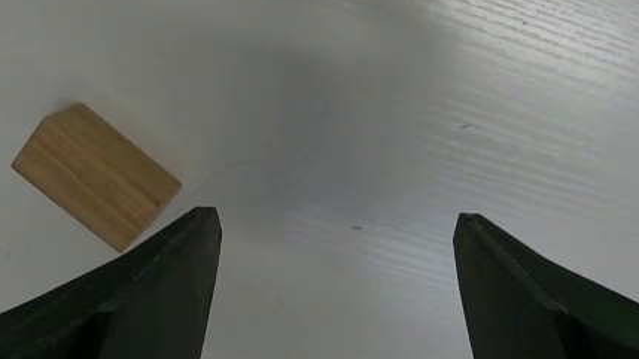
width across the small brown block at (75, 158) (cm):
3.9
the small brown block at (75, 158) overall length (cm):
6.0
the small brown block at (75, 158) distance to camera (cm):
24.1
